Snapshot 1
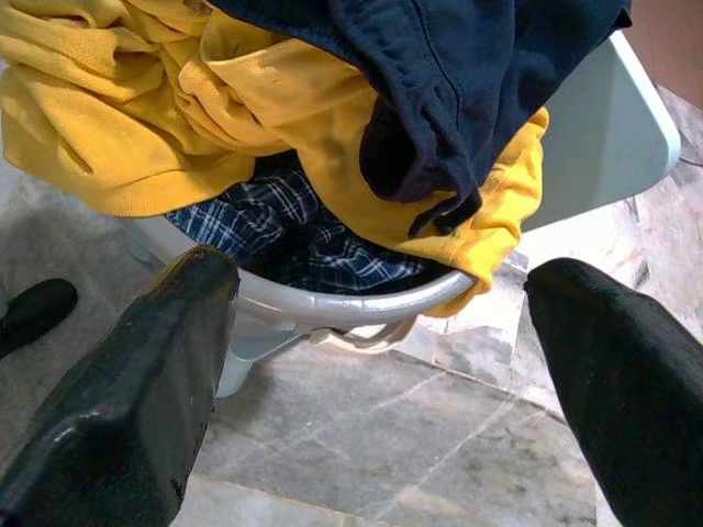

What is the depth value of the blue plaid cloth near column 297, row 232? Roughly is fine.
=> Around 12 in.
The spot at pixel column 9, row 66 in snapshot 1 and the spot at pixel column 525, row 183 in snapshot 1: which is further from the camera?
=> The spot at pixel column 525, row 183 in snapshot 1 is farther.
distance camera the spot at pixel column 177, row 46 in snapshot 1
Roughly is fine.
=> That's 8 in.
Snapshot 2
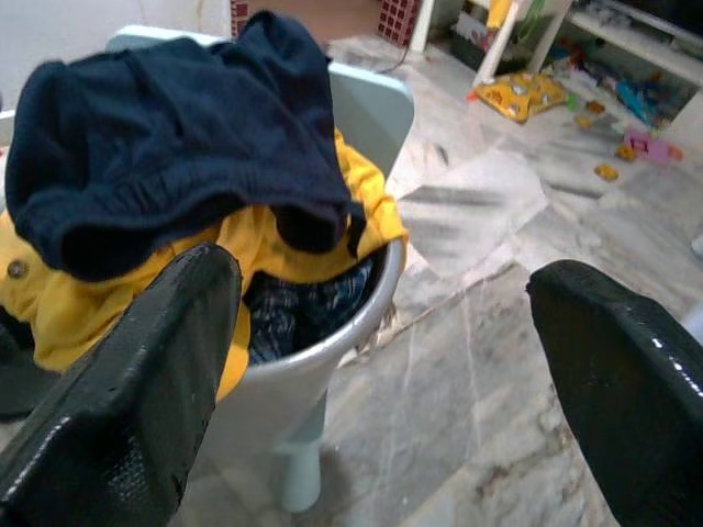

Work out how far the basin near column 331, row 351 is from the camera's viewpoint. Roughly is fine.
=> 13 in from the camera.
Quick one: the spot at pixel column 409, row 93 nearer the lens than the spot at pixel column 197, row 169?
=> No
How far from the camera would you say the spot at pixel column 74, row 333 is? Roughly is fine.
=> Around 11 in.
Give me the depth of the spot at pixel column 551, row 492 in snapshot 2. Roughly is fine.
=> Around 35 in.
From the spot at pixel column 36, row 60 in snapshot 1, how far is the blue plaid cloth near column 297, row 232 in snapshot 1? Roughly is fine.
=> Around 6 in.
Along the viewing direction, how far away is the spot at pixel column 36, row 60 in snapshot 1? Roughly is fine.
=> The depth is 8 in.
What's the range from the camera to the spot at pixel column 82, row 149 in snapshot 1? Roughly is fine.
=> It's roughly 8 in from the lens.
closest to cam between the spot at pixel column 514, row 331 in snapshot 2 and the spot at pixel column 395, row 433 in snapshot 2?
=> The nearer one is the spot at pixel column 395, row 433 in snapshot 2.
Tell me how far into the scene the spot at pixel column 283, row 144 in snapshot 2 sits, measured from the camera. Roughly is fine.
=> Somewhere near 14 in.
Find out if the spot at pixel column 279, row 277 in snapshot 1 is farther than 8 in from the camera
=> Yes
